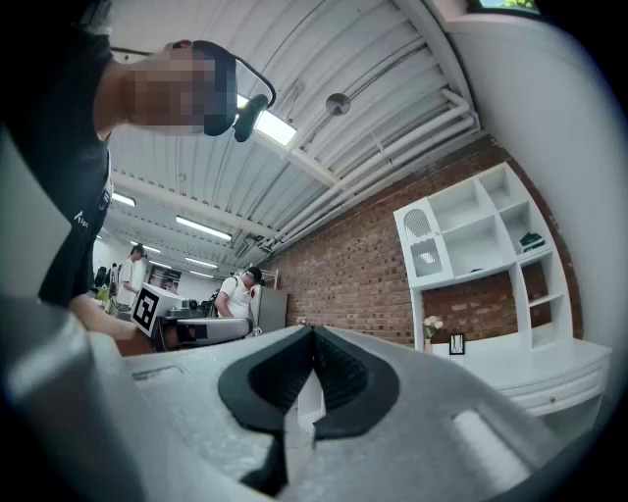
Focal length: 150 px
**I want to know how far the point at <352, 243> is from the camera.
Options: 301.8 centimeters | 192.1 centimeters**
192.1 centimeters

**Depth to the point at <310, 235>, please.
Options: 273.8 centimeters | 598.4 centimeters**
273.8 centimeters

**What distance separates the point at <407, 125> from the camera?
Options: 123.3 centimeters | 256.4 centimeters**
123.3 centimeters

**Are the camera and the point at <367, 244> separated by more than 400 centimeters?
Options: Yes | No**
No

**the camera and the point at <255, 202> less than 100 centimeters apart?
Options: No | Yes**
No

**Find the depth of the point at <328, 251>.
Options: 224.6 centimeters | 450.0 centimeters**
224.6 centimeters

